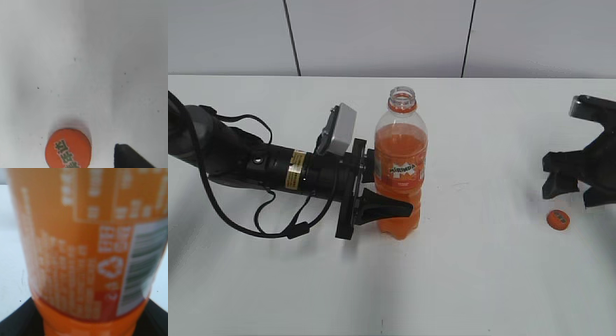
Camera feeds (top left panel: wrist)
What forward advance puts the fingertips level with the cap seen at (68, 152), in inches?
0.6 in or so.
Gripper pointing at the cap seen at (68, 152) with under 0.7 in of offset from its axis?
Yep
